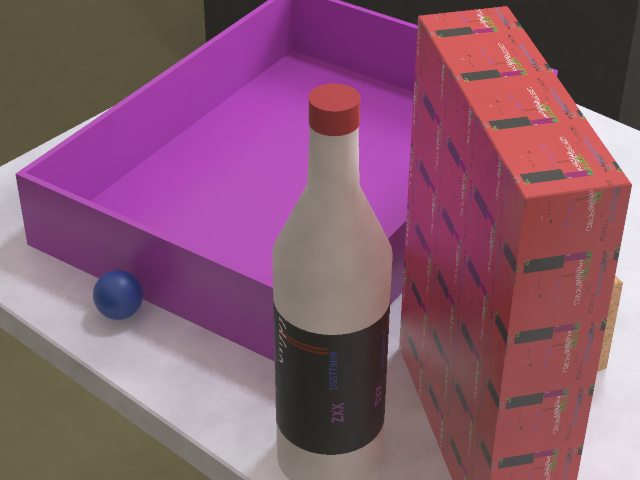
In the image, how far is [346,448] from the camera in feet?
2.938

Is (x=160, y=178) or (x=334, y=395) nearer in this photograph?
(x=334, y=395)

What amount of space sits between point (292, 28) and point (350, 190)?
24.26 inches

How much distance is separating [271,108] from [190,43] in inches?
60.53

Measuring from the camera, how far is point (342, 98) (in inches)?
30.07

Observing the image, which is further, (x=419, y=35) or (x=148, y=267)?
(x=148, y=267)

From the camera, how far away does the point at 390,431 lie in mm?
969

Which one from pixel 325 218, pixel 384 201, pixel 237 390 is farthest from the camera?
pixel 384 201

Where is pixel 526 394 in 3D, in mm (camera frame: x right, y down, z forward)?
(124, 93, 797)

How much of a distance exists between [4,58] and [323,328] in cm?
207.4

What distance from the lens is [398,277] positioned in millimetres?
1072

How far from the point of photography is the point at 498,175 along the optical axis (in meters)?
0.739

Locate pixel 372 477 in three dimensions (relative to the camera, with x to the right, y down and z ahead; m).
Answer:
(0.037, 0.168, 0.934)

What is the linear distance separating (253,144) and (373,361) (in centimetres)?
44.1

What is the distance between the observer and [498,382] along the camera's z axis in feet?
2.599

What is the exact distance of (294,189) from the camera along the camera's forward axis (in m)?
1.198

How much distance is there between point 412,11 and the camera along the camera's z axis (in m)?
2.176
